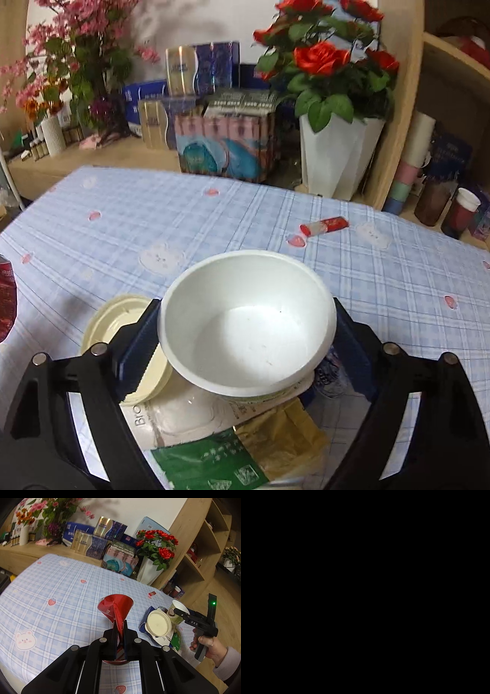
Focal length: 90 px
Input: depth of the crushed red can at 115,605
[cm]
Output: 11.4cm
Input: depth of the checked tablecloth at 52,588
[cm]
Output: 25.4cm
Input: depth of the point at 129,615
[cm]
Output: 33.1cm
Input: depth of the point at 70,572
[cm]
Output: 35.8cm
Input: depth of the point at 185,619
[cm]
Output: 21.1cm
